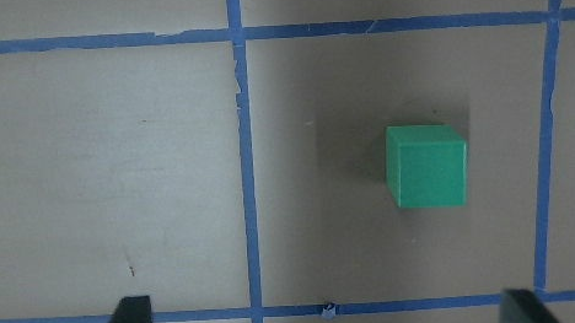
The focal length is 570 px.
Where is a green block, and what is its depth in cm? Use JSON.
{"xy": [426, 166], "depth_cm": 40.8}
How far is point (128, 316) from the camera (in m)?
0.133
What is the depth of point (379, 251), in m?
0.476
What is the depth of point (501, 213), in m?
0.469
